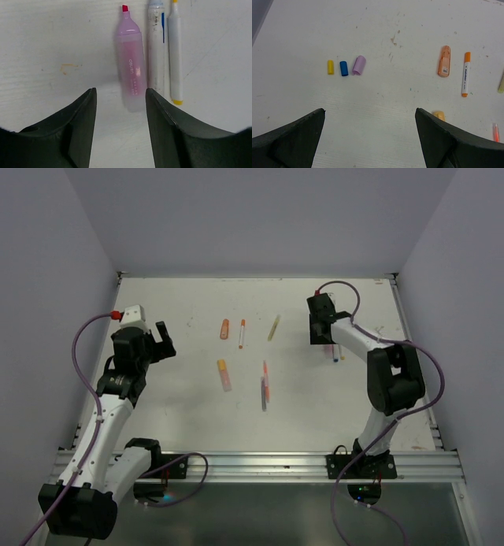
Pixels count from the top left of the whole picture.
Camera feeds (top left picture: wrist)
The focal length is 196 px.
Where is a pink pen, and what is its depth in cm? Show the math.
Position in the image: (130, 57)
Endpoints: (125, 4), (135, 110)
Apparent size = sqrt((135 - 125)^2 + (110 - 4)^2) = 106 px
True size ≈ 10.9 cm
Depth = focal length * true size / apparent size = 196 * 10.9 / 106 = 20.2 cm
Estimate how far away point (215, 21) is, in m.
0.20
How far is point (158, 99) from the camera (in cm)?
11.6
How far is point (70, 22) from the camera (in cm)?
17.3
